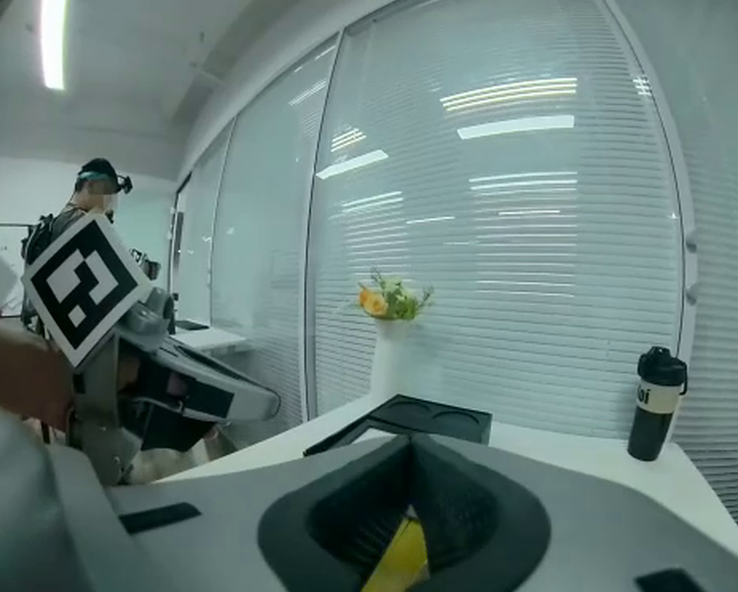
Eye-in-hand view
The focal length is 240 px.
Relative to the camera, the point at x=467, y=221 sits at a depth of 54.2 centimeters.
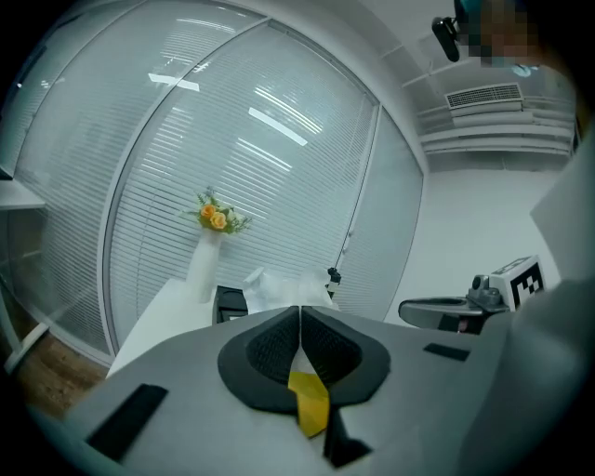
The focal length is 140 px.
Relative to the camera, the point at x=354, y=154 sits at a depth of 76.0 centimeters.
